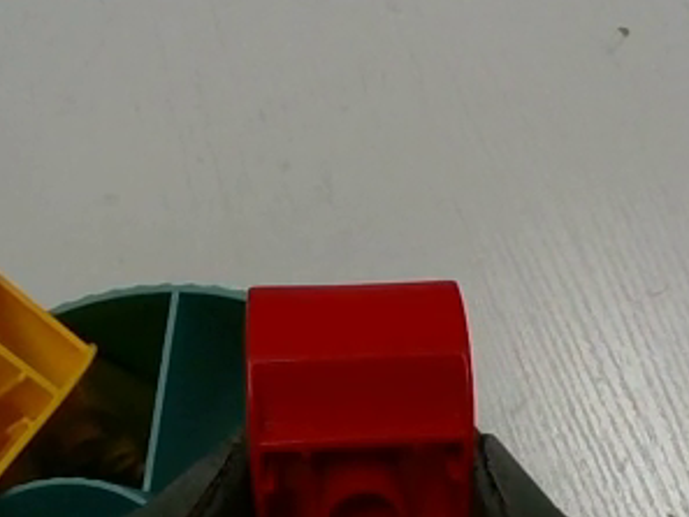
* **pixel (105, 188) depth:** 32.2 cm.
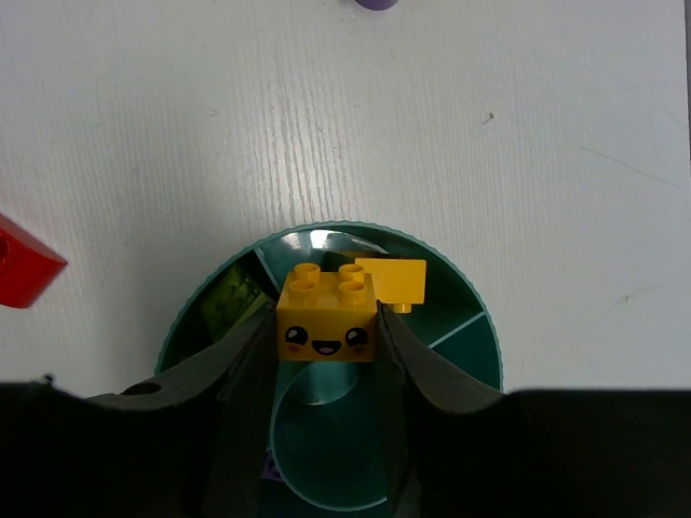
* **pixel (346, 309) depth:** 13.2 cm.
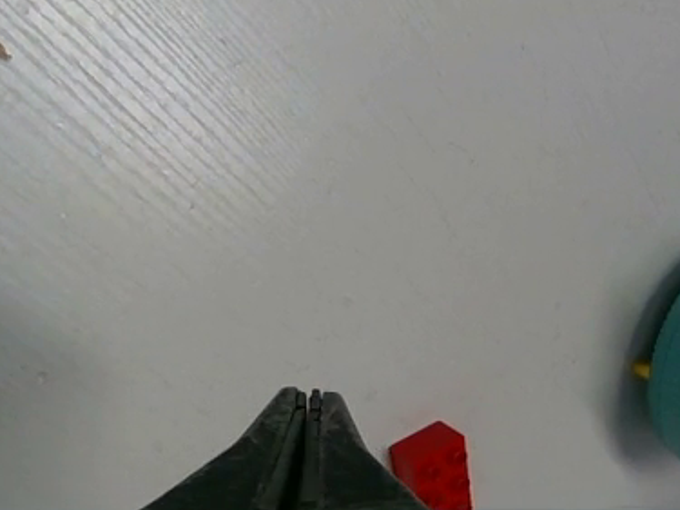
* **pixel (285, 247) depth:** 28.1 cm.
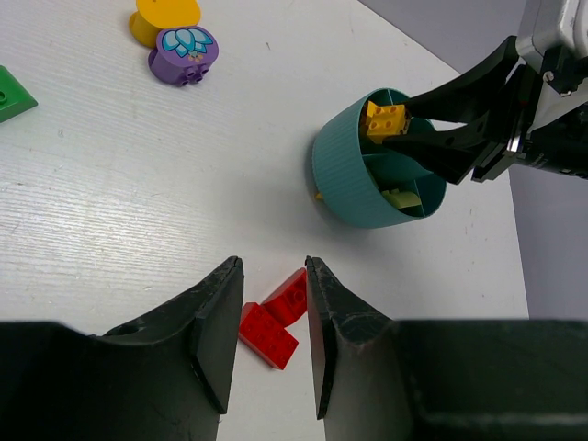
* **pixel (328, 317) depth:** 8.4 cm.
